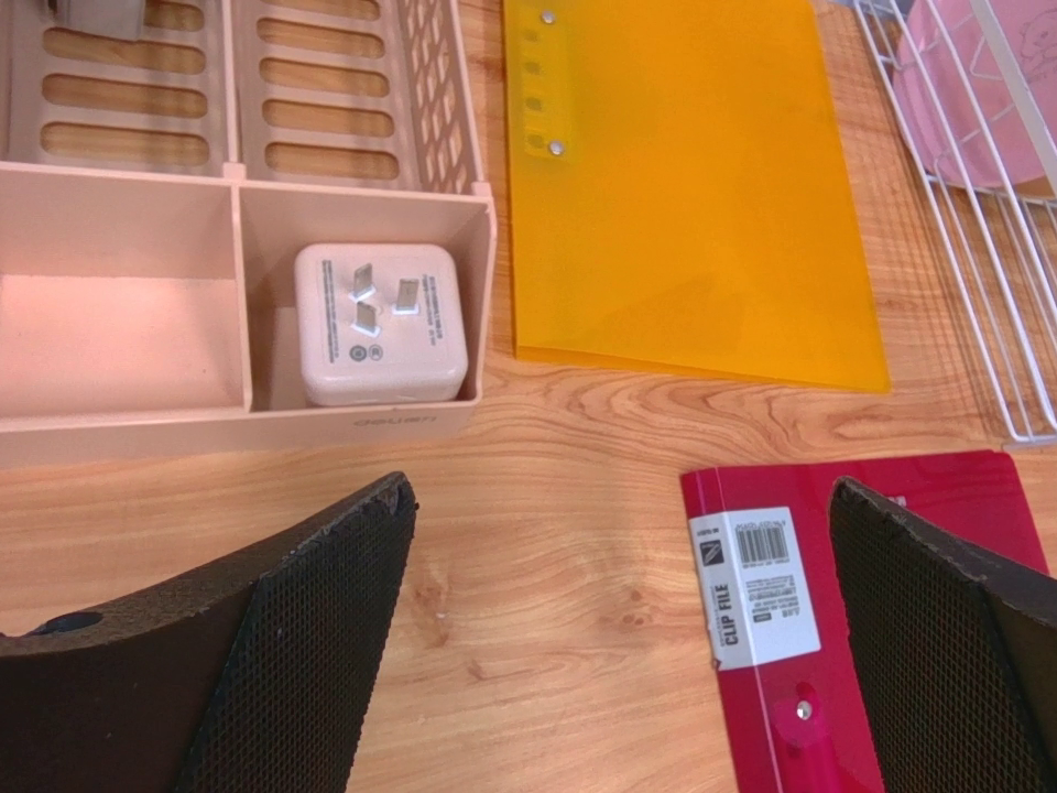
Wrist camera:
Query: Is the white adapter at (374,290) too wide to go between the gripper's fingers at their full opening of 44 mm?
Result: yes
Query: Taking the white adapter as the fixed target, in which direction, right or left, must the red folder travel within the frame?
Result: left
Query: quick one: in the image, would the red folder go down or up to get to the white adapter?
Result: up
